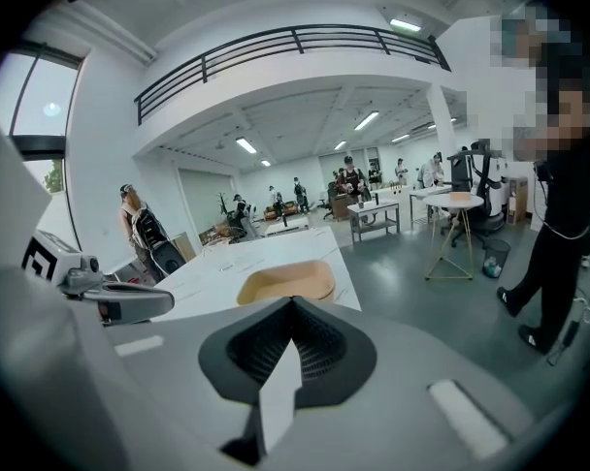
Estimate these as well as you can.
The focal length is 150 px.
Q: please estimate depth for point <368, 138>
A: 4.51 metres
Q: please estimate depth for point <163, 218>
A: 2.47 metres
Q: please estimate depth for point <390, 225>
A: 1.99 metres
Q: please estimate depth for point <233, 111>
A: 1.87 metres
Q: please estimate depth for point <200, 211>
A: 3.76 metres
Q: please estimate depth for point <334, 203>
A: 4.05 metres
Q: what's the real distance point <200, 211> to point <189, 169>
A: 1.26 metres
